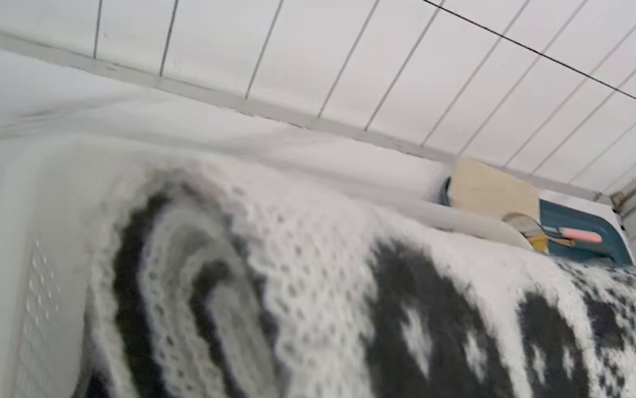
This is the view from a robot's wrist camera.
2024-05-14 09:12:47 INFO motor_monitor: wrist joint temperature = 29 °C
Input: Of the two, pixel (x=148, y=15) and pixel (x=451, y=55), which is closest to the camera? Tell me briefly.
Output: Between pixel (x=148, y=15) and pixel (x=451, y=55), the one more in the foreground is pixel (x=148, y=15).
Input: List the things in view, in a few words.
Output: Knitted fabric, white basket, teal container, beige item, panelled wall
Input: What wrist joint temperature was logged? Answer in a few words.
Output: 29 °C
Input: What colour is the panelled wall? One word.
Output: White
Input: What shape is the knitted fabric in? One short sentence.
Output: It is rolled up, with a spiral at its end.
